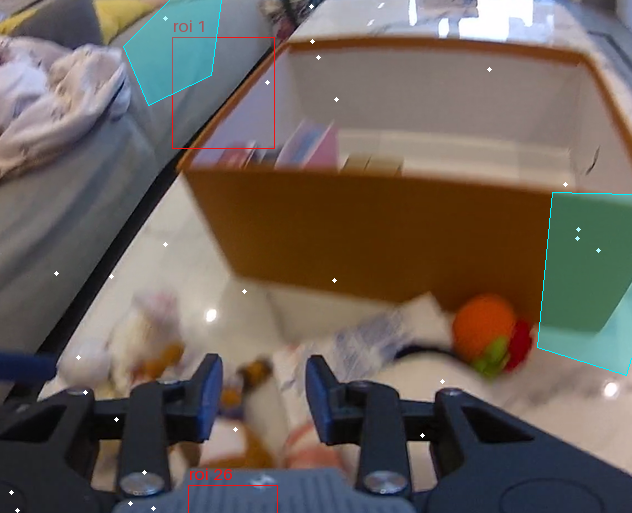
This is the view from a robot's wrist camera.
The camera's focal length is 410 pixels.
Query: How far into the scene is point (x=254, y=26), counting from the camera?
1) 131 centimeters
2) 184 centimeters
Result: 1
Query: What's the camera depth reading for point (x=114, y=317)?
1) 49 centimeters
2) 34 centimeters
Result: 2
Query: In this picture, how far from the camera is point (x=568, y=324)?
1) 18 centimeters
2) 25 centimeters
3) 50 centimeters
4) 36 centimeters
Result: 2
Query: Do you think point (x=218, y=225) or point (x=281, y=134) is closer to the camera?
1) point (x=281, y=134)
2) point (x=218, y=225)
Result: 2
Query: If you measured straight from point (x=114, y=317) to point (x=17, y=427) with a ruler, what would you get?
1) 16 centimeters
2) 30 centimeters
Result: 2
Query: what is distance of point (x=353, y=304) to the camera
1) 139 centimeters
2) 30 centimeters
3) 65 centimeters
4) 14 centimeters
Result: 2
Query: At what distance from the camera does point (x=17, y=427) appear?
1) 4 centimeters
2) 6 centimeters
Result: 2
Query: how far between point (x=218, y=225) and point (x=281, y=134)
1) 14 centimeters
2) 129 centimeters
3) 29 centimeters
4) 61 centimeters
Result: 1
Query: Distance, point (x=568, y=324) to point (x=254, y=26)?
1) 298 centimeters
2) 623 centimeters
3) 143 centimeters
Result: 3
